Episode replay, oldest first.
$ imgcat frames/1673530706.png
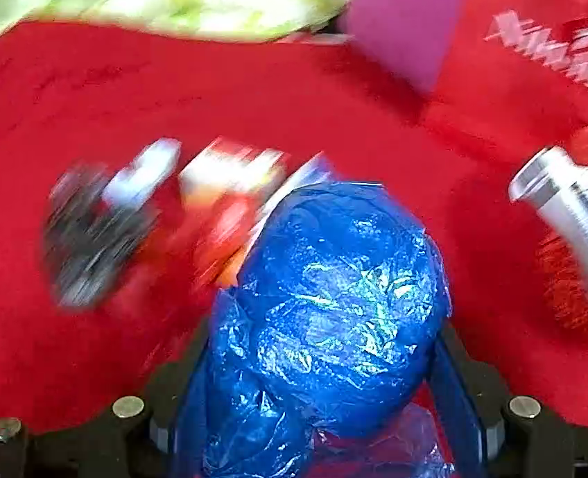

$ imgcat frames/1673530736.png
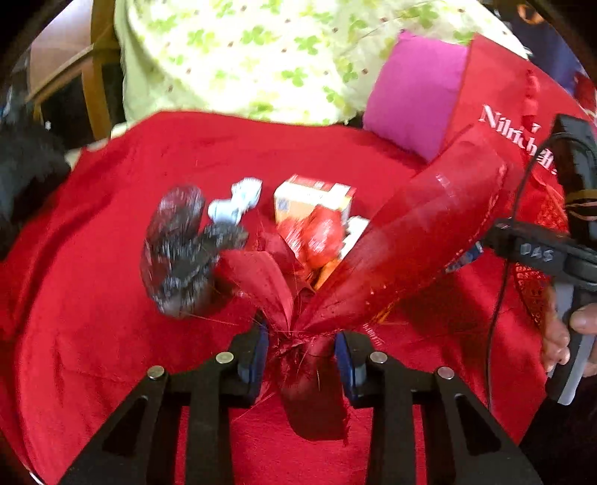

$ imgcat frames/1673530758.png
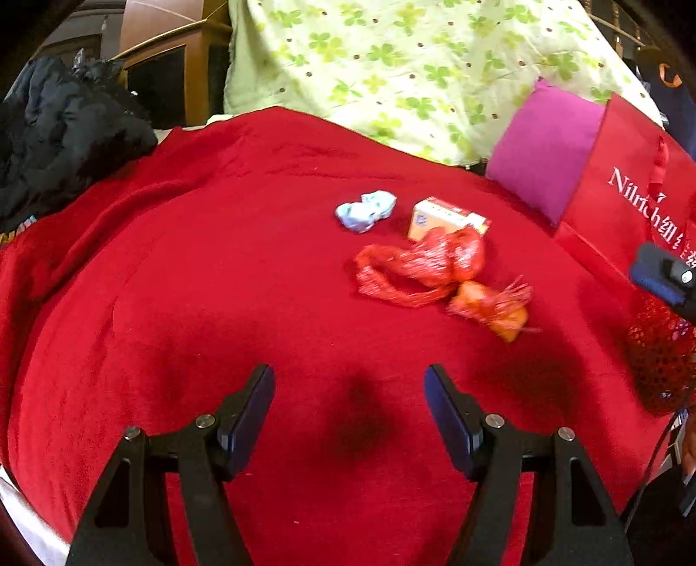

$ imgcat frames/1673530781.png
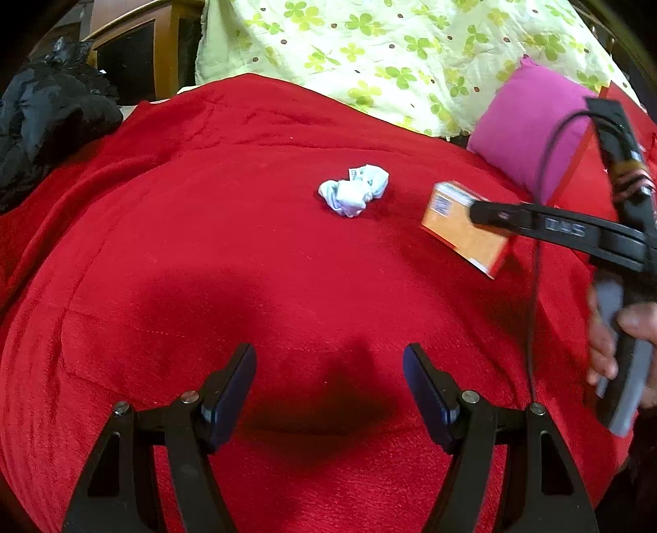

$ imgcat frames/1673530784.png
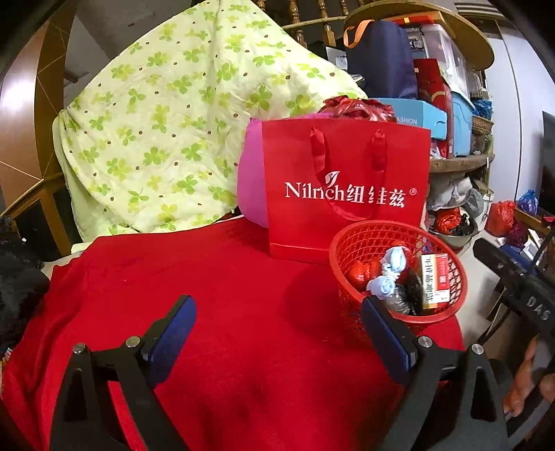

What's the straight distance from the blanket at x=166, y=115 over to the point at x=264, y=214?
74 cm

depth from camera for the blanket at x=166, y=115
81 cm

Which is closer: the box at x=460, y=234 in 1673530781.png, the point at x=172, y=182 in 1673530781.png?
The box at x=460, y=234 in 1673530781.png

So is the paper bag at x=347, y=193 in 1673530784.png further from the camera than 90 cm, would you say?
Nope

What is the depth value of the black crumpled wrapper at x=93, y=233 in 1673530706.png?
33 cm

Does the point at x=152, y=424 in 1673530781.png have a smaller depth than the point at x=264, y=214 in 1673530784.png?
Yep

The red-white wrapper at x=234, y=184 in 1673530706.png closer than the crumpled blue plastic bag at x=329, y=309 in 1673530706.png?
Nope

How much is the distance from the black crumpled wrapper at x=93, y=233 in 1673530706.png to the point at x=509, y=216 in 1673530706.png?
44 cm

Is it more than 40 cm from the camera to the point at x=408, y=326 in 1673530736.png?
Nope

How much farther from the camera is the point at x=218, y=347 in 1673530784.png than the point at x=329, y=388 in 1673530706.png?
23 cm

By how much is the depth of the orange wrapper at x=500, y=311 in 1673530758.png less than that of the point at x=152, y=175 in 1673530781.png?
7 cm

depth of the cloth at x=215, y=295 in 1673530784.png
45 cm

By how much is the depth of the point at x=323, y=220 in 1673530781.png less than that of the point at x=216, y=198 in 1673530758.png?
12 cm

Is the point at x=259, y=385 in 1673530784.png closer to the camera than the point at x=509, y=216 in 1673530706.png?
Yep

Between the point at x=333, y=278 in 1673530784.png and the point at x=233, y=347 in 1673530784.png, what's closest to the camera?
The point at x=233, y=347 in 1673530784.png

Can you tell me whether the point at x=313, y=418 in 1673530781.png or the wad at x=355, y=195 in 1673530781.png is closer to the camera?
The point at x=313, y=418 in 1673530781.png

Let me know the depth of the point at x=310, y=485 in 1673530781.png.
10 cm

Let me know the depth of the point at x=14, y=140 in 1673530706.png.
48 cm

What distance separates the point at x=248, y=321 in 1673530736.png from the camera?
20 cm

